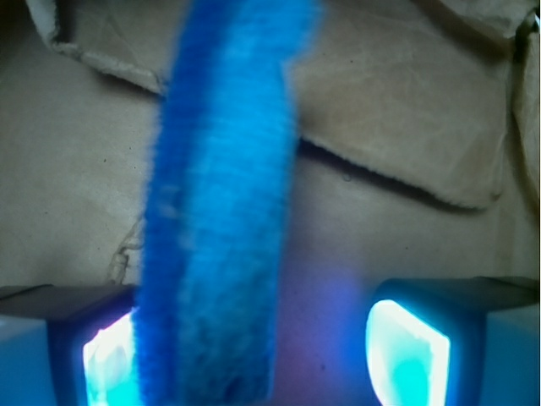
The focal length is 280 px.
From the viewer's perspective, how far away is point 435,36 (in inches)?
3.27

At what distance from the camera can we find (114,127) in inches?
2.86

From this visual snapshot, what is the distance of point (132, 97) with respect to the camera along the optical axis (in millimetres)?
75

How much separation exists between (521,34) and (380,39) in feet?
0.132

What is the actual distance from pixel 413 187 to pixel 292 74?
4.6 cm

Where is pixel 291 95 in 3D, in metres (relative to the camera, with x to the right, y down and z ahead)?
(0.009, -0.030, 0.075)

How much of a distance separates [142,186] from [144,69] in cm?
2.9

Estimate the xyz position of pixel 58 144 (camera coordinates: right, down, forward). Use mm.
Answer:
(-53, -17, 71)

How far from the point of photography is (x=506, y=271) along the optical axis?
0.066 meters

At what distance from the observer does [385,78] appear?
0.079 meters

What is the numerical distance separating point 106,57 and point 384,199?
0.256ft

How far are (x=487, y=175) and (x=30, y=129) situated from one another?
125 millimetres

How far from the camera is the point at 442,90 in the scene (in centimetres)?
7.8

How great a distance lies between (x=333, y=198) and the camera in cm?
7.1

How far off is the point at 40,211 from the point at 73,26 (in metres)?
0.049

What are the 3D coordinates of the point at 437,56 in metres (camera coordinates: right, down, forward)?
(0.056, -0.047, 0.081)

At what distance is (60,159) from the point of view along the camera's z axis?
70 millimetres

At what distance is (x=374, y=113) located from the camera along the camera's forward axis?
0.075 metres

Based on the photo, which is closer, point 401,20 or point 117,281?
point 117,281
